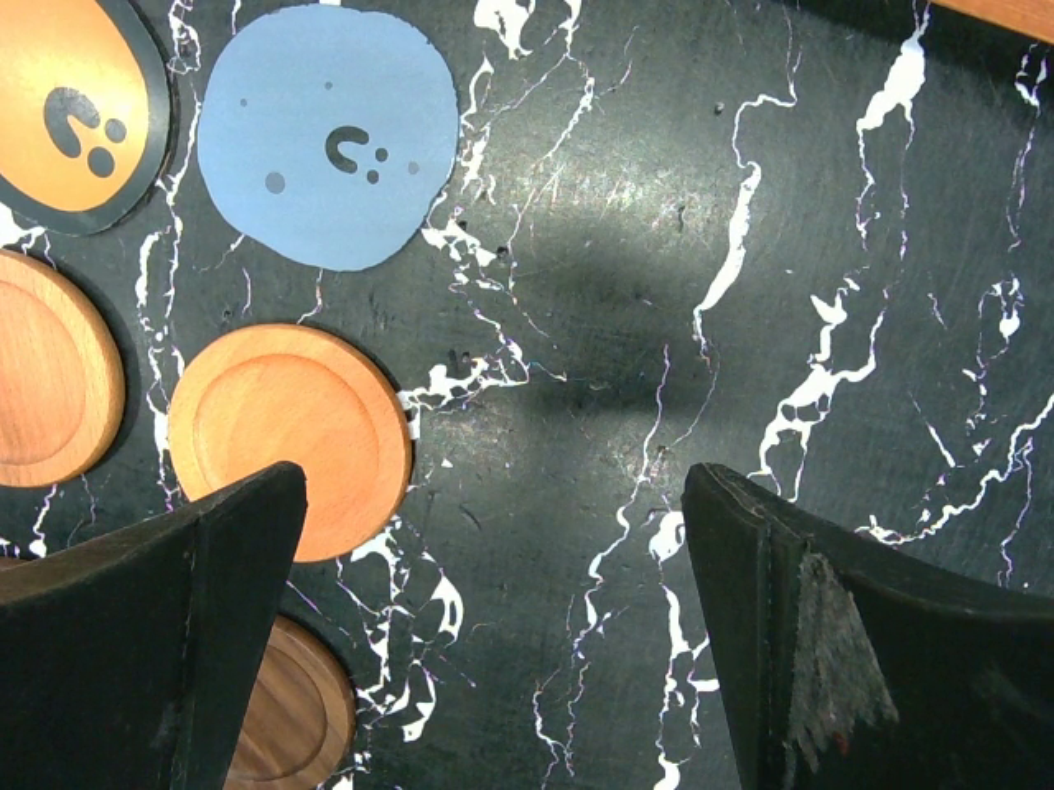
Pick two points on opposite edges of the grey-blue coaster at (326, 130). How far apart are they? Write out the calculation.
Physical span ≈ 8.6 cm
Edges: (201, 113), (454, 159)
Span in the image = sqrt((454 - 201)^2 + (159 - 113)^2) = 257 px
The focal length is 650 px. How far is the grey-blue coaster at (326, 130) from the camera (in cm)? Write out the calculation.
Depth = focal length * physical span / span in the image = 650 * 8.6 / 257 = 21.8 cm
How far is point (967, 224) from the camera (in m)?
0.202
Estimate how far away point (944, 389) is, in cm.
21.5
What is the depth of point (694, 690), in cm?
25.0
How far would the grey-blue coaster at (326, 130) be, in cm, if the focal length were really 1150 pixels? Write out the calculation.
Depth = focal length * physical span / span in the image = 1150 * 8.6 / 257 = 38.5 cm
